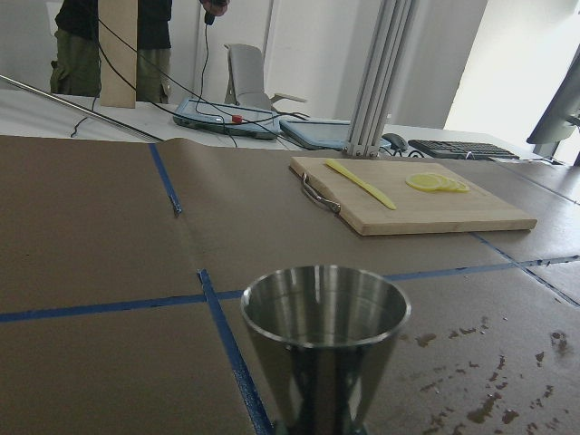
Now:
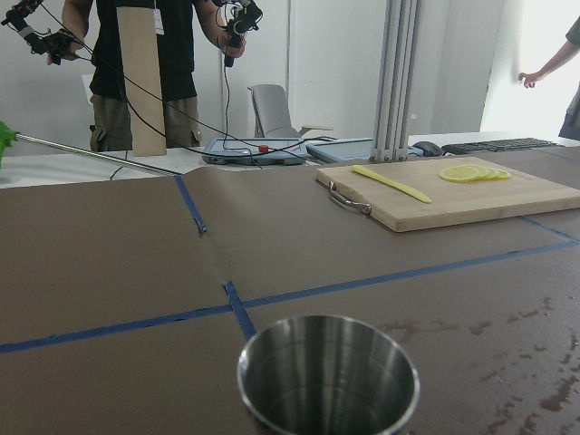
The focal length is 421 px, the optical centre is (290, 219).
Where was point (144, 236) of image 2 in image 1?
[118, 209]
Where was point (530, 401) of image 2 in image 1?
[460, 413]
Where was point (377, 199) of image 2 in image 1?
[347, 199]
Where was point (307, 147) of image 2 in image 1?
[280, 122]
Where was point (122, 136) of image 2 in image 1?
[86, 78]
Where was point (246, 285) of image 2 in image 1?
[219, 276]
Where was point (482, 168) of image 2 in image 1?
[445, 178]
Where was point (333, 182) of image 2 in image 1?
[306, 174]
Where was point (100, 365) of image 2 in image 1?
[79, 346]
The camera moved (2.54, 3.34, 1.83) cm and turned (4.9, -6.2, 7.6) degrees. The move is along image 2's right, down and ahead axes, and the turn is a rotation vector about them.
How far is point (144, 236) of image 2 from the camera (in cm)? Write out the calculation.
Same point in image 1: (118, 209)
Lens distortion: small
Corrected for the turn = (118, 209) rotated by (-4.9, 6.2, -7.6) degrees = (171, 264)
Disparity in y = 264 - 236 = 28 px
Pixels from centre = 264 - 219 = 45 px
Depth = (focal length · move down - pixels from centre · move ahead) / disparity = (421 · 3.34 - 45 · 1.83) / 28 = (1406.14 - 82.35) / 28 = 1323.79 / 28 = 47.3 cm
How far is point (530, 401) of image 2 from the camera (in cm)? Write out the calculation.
Same point in image 1: (460, 413)
Lens distortion: small
Corrected for the turn = (460, 413) rotated by (-4.9, 6.2, -7.6) degrees = (554, 441)
Disparity in y = 441 - 401 = 40 px
Pixels from centre = 441 - 219 = 222 px
Depth = (focal length · move down - pixels from centre · move ahead) / disparity = (421 · 3.34 - 222 · 1.83) / 40 = (1406.14 - 406.26) / 40 = 999.88 / 40 = 25.0 cm
